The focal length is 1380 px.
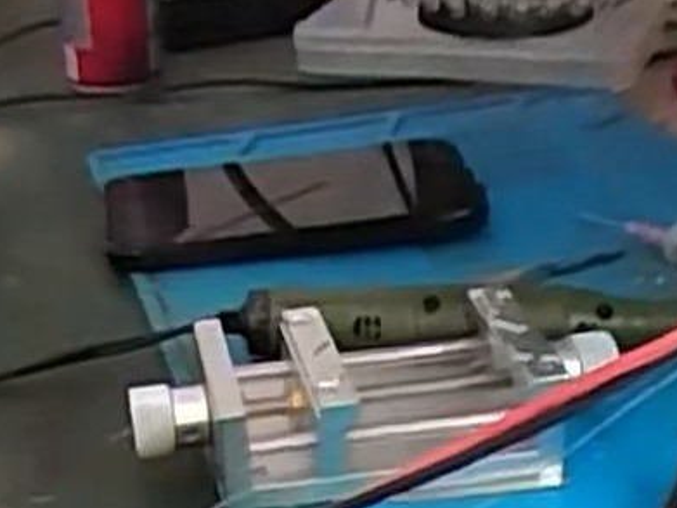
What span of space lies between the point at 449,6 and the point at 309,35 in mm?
311

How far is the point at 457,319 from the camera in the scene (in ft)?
1.43

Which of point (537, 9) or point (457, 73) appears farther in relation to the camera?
point (457, 73)

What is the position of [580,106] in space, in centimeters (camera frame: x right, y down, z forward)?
(11.0, -6.8, 65.6)

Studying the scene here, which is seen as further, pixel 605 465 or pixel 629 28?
pixel 629 28

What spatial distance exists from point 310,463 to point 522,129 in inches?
12.39

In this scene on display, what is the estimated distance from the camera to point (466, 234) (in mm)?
531

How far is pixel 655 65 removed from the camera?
27.73 inches

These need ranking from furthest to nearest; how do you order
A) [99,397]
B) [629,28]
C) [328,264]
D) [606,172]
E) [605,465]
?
[629,28] > [606,172] > [328,264] > [99,397] > [605,465]

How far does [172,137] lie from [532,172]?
6.50 inches

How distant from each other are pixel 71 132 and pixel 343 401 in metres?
0.35

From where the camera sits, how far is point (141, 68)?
0.71m

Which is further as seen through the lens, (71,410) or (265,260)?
(265,260)

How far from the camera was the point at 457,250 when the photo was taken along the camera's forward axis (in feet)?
1.70

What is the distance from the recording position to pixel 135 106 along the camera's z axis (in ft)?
2.22

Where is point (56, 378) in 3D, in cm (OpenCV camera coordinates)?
(-9.4, 4.1, 45.0)

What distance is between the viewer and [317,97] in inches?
27.52

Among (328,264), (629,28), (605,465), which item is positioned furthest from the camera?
(629,28)

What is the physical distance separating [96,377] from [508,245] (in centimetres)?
16.9

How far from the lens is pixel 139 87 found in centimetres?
69.3

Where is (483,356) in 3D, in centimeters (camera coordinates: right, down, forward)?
(4.3, 3.0, 41.6)

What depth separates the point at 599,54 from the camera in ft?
2.23

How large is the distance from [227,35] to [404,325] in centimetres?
38.8
